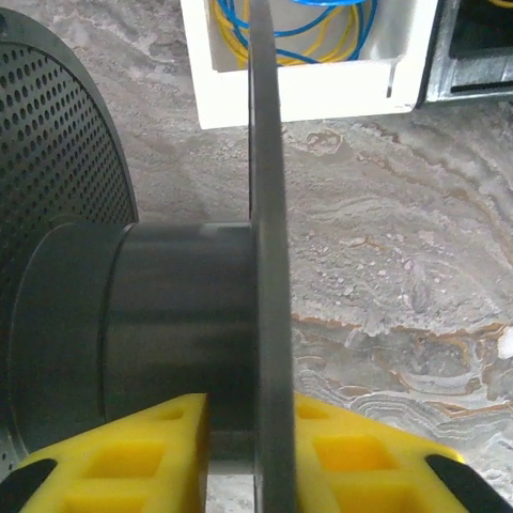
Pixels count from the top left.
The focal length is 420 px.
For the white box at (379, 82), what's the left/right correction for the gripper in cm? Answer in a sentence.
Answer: Compared with the fingertips, the white box sits off to the side by 7.6 cm right.
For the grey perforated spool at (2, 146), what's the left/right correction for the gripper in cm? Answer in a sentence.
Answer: Compared with the fingertips, the grey perforated spool at (2, 146) sits off to the side by 6.2 cm left.
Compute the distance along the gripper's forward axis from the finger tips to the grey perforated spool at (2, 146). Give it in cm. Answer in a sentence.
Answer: In the gripper's forward direction, the gap from the tips to the grey perforated spool at (2, 146) measures 4.1 cm.
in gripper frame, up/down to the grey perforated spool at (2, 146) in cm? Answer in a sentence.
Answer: The tool-frame vertical offset from the gripper line to the grey perforated spool at (2, 146) comes out to 5.1 cm up.
